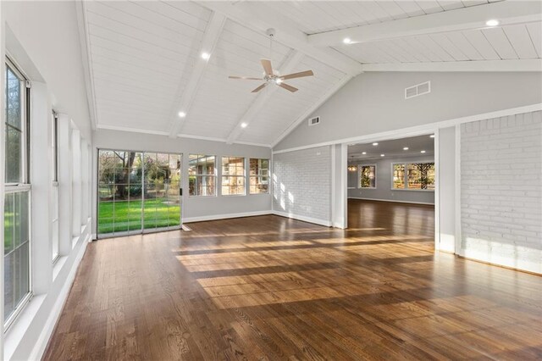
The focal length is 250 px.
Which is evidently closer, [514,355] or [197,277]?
[514,355]

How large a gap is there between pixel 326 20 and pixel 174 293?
4466mm

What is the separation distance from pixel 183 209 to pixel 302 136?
423 centimetres

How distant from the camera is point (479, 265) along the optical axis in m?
3.86

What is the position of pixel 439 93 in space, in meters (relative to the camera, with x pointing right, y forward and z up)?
(3.08, 4.55, 1.59)

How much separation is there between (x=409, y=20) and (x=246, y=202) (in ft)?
21.6

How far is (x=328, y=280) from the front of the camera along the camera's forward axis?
11.0ft

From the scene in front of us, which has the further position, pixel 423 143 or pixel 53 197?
pixel 423 143

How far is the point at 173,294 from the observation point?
2930 millimetres

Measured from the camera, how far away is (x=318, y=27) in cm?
423

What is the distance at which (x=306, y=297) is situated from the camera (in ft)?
9.40

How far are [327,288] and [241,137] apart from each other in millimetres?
5917

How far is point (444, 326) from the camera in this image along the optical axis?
2271 mm

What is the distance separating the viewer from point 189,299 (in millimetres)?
2807

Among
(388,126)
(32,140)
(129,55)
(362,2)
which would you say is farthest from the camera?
(388,126)

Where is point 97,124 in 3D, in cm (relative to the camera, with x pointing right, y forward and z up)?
(-405, 582, 132)

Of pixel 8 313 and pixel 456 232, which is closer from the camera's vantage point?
pixel 8 313

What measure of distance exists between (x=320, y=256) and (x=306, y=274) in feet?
2.91

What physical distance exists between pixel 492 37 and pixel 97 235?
7922mm

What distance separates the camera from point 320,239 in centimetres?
555

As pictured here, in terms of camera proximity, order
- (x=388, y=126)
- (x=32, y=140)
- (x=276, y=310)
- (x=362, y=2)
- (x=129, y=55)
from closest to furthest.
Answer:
(x=32, y=140) → (x=276, y=310) → (x=362, y=2) → (x=129, y=55) → (x=388, y=126)

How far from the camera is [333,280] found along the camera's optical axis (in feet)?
10.9

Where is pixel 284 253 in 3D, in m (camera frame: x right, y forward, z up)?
(0.24, 4.52, -1.33)
